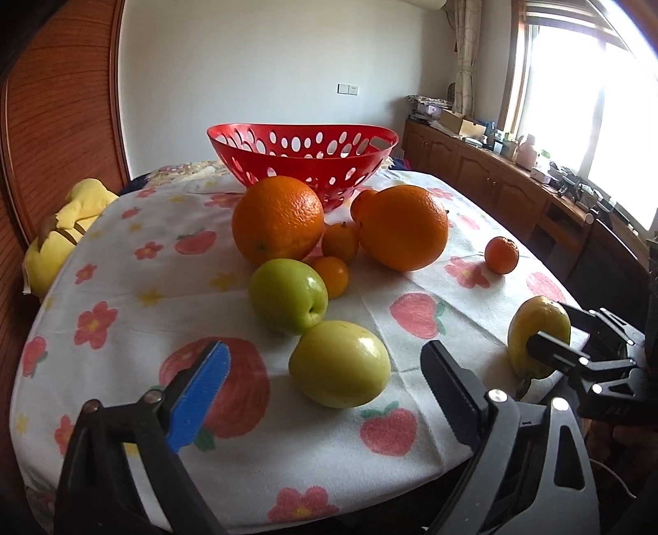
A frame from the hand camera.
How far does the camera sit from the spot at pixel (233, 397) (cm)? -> 13 centimeters
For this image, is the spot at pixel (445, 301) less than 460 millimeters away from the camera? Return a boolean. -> true
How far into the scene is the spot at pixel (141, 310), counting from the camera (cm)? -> 17 centimeters
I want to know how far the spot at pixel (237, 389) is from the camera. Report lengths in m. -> 0.14 meters
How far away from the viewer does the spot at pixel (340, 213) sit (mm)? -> 319 millimeters
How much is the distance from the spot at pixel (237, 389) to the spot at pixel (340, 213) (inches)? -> 10 inches
